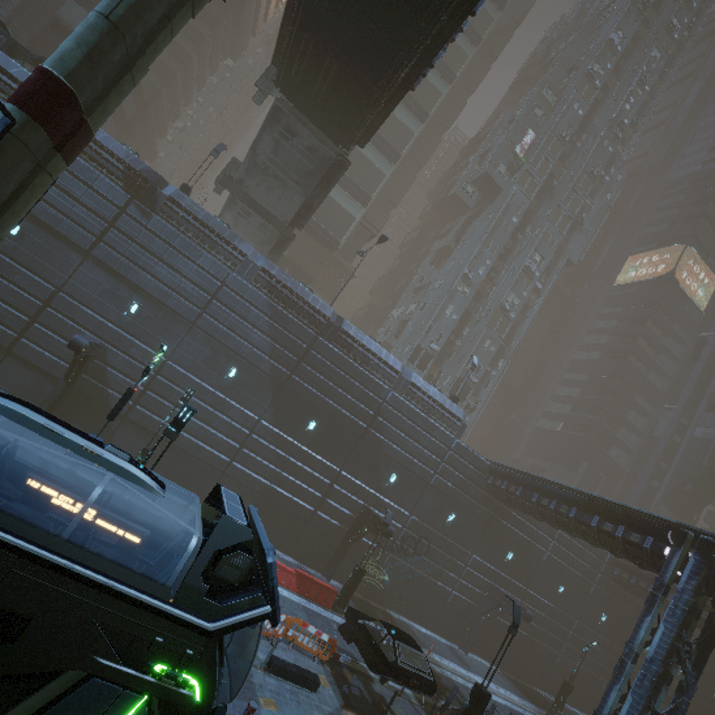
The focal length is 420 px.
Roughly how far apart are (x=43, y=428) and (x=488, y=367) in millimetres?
46729

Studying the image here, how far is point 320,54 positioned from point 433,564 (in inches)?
1155

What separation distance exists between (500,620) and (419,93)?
51.1 m

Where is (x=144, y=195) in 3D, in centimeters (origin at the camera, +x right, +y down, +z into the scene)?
(-1132, -855, 2218)

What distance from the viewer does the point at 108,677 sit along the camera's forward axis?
18.9ft

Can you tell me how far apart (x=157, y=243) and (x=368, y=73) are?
13060 mm

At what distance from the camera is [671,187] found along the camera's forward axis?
70.8 meters

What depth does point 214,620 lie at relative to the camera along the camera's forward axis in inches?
252

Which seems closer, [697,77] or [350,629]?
[350,629]

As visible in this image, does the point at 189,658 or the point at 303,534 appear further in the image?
the point at 303,534

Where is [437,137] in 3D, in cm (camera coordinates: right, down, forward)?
(941, -2588, 5110)

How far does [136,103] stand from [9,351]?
38.5 metres

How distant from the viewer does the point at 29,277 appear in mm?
19880

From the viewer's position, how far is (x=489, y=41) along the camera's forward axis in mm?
53892

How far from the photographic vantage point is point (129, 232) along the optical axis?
21.5 metres

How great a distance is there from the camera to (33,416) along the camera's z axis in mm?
6457

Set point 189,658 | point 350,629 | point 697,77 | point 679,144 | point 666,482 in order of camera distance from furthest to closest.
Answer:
point 697,77 → point 679,144 → point 666,482 → point 350,629 → point 189,658

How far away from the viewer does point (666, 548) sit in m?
18.3

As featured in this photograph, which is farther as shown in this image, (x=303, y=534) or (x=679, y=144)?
(x=679, y=144)

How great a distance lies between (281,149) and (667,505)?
6210cm

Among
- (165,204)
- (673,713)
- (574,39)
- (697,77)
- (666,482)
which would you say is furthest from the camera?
(697,77)

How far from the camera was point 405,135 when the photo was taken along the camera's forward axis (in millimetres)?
46574

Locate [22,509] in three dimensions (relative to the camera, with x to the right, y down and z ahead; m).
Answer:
(-6.16, 2.80, 7.36)
